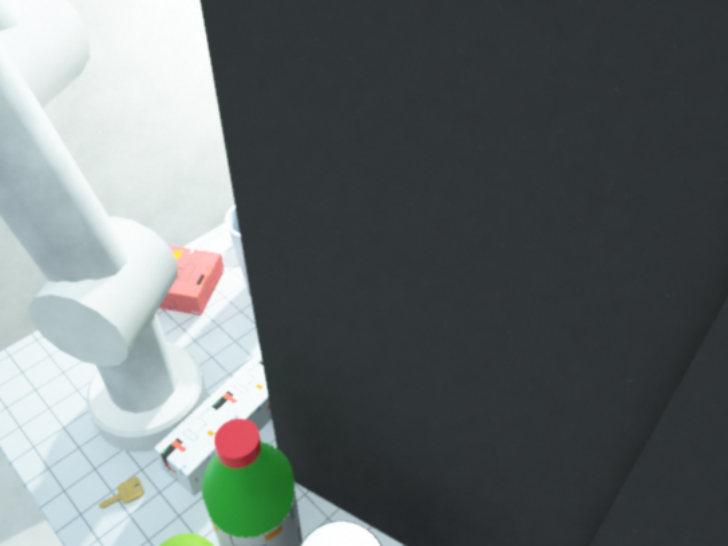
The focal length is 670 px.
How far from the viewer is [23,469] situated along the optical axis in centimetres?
63.9

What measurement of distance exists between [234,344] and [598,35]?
58.3 centimetres

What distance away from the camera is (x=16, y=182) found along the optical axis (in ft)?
1.509

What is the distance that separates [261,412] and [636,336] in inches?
16.73

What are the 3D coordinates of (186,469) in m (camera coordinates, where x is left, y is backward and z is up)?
(0.158, -0.596, -0.174)

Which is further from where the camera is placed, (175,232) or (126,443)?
(175,232)

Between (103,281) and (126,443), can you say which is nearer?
(103,281)

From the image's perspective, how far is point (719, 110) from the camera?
9.01 inches

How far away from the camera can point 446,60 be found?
0.883ft

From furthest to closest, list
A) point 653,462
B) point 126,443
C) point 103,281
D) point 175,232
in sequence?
point 175,232 > point 126,443 > point 103,281 > point 653,462

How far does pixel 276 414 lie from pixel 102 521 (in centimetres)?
20.0

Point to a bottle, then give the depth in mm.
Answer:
(252, 506), 459 mm

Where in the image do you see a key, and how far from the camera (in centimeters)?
[125, 493], 61.8 centimeters

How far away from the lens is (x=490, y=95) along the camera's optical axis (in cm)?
26.9

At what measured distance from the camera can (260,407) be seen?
2.125ft

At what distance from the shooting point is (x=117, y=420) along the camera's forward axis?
636 mm

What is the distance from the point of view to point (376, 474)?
0.531 metres

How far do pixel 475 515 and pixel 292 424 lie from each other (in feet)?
0.530

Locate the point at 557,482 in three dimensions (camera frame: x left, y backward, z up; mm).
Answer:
(-116, -412, -126)
